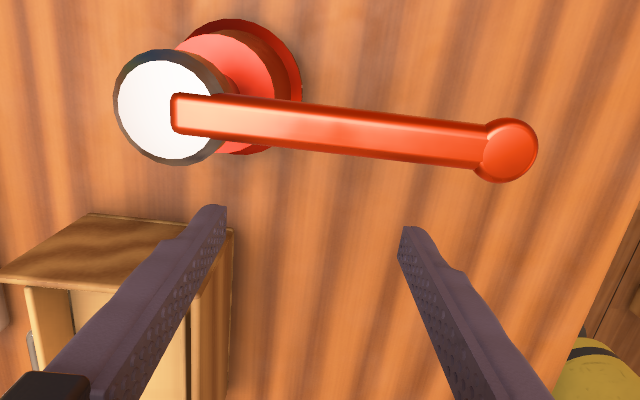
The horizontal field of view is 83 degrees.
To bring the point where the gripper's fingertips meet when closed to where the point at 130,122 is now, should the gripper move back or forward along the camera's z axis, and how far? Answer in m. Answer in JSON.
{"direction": "back", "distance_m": 0.032}

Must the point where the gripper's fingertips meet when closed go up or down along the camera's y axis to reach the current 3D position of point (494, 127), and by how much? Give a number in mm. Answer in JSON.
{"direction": "up", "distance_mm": 42}

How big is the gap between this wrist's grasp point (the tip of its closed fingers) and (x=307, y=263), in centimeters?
15.0

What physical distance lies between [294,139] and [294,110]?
11mm

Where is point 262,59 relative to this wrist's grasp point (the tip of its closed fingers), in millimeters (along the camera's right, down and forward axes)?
(-29, -93, 34)

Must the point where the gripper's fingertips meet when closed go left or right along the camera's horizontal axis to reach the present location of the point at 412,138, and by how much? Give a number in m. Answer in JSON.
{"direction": "right", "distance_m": 0.038}

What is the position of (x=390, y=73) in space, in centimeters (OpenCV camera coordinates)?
(5.1, -9.1, 25.8)

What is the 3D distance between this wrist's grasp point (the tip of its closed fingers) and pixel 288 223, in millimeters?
133

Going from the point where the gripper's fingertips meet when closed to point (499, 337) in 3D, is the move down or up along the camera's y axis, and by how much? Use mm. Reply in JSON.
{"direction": "down", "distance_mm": 23}

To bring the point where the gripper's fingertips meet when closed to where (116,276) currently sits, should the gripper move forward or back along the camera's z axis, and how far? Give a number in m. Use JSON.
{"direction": "forward", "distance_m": 0.050}

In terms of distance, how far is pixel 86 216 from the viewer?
28.5 cm

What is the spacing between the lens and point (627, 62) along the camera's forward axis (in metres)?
0.256

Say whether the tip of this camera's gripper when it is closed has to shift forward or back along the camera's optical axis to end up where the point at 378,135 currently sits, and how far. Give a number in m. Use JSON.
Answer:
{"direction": "back", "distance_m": 0.032}

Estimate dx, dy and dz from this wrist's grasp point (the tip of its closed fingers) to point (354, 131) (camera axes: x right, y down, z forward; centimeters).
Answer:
(1.6, -4.1, -3.3)

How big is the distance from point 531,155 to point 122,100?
0.155 meters

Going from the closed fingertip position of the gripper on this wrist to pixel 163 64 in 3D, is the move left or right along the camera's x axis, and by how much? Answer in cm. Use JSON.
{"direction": "left", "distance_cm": 5.3}

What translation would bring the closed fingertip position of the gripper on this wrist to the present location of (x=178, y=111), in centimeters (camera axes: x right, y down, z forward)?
(-4.9, -4.7, -3.6)

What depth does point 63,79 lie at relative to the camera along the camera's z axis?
10.18 inches

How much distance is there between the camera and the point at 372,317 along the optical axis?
0.332 meters
